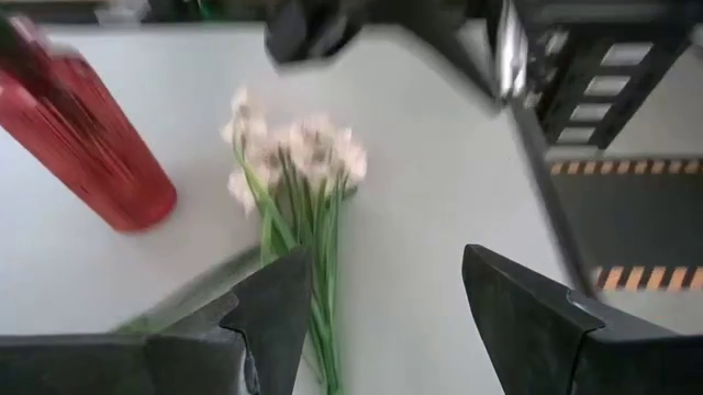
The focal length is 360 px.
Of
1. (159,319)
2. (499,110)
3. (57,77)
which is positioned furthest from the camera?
(499,110)

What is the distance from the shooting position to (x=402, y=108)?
0.326 m

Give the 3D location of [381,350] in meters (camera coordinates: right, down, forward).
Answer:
(0.015, 0.086, 0.203)

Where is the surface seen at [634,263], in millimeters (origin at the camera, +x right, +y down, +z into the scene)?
(877, 197, 1105)

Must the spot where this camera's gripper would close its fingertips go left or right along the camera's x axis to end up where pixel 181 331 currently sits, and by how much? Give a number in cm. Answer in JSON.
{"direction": "left", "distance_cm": 3.8}

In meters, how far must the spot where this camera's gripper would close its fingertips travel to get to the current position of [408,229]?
0.143

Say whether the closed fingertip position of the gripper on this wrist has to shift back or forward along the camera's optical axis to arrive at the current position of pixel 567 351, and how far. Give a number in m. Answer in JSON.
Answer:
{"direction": "back", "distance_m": 0.048}

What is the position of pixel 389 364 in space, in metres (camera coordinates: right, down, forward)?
(0.019, 0.092, 0.198)

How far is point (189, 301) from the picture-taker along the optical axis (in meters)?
0.224

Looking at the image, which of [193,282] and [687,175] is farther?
[687,175]

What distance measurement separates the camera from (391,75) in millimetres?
356

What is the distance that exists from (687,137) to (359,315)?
1906 mm

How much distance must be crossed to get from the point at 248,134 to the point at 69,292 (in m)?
0.157

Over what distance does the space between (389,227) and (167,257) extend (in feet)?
0.509

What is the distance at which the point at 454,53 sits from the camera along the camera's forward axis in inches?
6.39

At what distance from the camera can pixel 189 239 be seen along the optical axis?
0.252 metres

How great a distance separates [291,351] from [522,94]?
332 millimetres

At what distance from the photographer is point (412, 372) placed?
196 millimetres

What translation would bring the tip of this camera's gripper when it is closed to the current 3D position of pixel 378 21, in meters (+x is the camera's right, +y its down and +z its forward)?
(0.001, -0.101, 0.051)

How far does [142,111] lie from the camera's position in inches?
13.23

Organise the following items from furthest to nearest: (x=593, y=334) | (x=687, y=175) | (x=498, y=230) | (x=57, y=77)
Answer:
(x=687, y=175)
(x=498, y=230)
(x=57, y=77)
(x=593, y=334)

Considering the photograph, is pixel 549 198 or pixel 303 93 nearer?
pixel 549 198

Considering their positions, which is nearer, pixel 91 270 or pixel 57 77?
pixel 57 77

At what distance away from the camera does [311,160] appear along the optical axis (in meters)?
0.256

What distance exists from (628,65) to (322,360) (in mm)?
478

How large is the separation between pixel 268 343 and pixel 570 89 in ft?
1.652

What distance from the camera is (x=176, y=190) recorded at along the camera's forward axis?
279 mm
